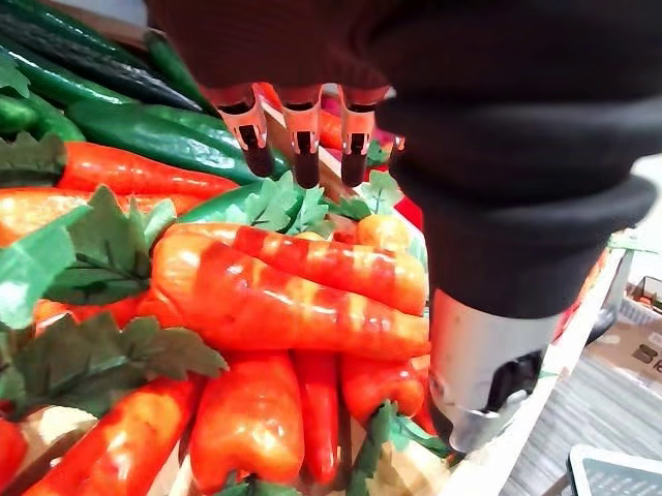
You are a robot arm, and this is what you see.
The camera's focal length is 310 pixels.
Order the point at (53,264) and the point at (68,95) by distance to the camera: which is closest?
the point at (53,264)
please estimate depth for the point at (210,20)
approximately 6.8 centimeters
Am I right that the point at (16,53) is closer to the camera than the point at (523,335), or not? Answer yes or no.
no
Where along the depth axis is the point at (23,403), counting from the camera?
approximately 10.5 centimeters
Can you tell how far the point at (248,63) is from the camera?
approximately 8.0 centimeters
